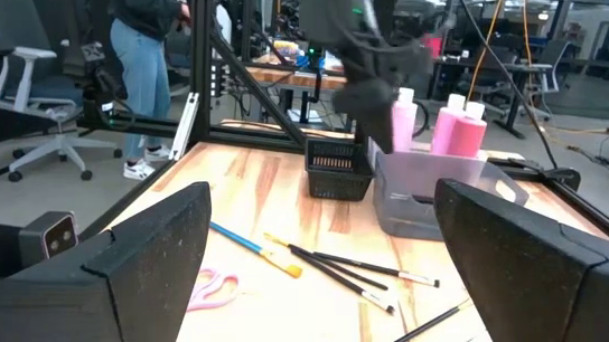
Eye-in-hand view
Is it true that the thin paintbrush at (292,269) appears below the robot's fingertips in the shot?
Yes
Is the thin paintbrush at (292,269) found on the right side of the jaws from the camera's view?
No
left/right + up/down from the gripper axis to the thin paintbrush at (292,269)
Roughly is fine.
Left 2 centimeters, down 23 centimeters
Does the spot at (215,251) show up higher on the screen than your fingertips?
No
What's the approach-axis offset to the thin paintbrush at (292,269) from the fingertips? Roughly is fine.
About 25 centimeters
